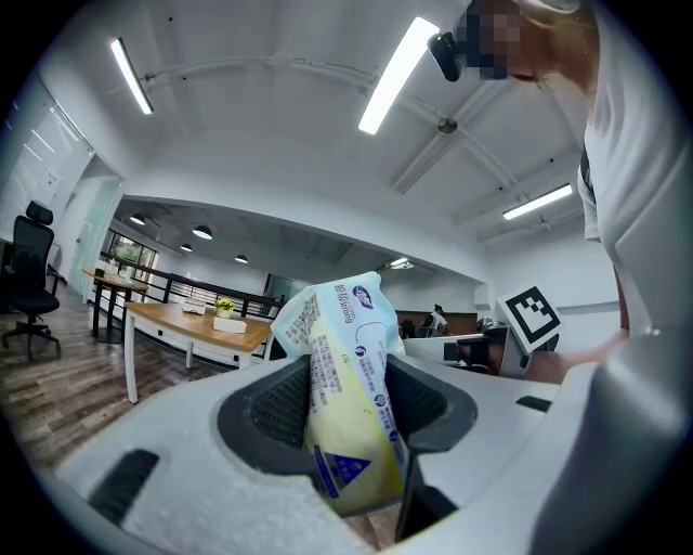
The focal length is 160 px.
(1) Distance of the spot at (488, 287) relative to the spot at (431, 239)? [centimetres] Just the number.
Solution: 206.3
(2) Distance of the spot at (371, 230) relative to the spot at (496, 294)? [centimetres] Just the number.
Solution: 347.4
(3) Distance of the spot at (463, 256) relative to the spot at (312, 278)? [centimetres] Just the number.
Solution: 642.7
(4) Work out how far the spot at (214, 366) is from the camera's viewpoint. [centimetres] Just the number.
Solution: 158.0
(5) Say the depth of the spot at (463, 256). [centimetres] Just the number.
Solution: 315.8
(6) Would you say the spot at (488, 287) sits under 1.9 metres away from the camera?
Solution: No.
